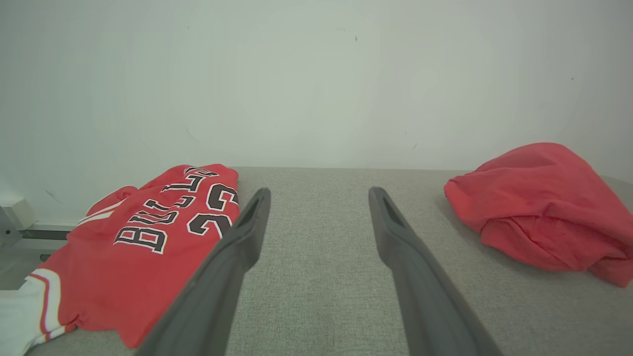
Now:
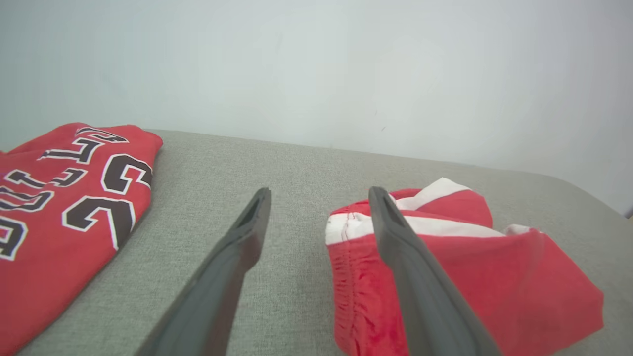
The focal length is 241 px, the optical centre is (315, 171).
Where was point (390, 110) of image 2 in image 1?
[419, 129]
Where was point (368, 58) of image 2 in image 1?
[392, 87]
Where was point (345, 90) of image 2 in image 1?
[376, 117]
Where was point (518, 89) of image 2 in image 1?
[545, 93]
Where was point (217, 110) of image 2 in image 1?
[270, 147]
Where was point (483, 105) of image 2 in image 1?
[512, 113]
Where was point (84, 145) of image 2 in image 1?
[193, 179]
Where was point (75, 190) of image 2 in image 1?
[191, 209]
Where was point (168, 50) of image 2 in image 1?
[231, 105]
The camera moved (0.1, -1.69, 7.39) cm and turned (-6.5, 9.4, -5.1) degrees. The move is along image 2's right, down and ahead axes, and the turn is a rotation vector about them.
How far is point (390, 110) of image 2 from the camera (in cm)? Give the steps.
Match in image 1: (419, 129)
Lens distortion: small
Corrected for the turn = (419, 129) rotated by (6.5, -9.4, 5.1) degrees = (381, 111)
Disparity in x = 381 - 390 = -9 px, too small to triangulate
Depth by eye ≈ 55.5 cm
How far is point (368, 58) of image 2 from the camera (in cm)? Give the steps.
Match in image 1: (392, 87)
Lens distortion: small
Corrected for the turn = (392, 87) rotated by (6.5, -9.4, 5.1) degrees = (361, 65)
Disparity in x = 361 - 368 = -7 px, too small to triangulate
Depth by eye ≈ 49.0 cm
